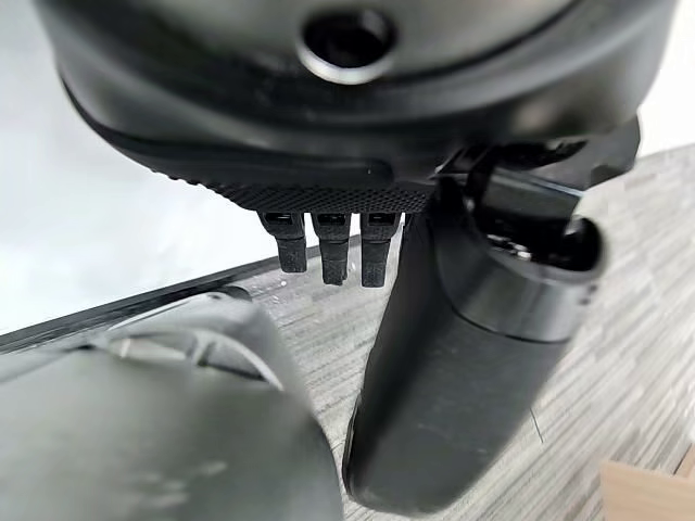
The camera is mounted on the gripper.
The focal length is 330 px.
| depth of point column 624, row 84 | 0.04 m |
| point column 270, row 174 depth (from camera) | 0.06 m |
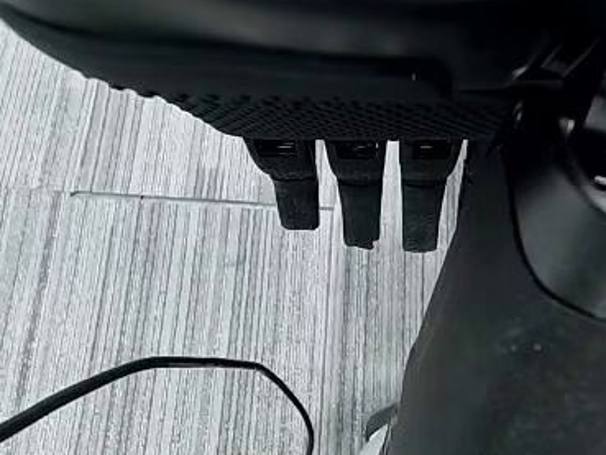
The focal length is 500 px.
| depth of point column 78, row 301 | 0.64 m |
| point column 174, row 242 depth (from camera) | 0.65 m |
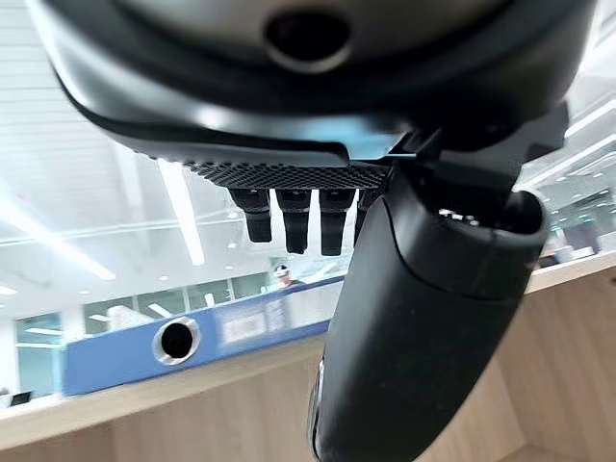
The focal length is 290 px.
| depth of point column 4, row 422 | 0.17 m |
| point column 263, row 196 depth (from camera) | 0.14 m |
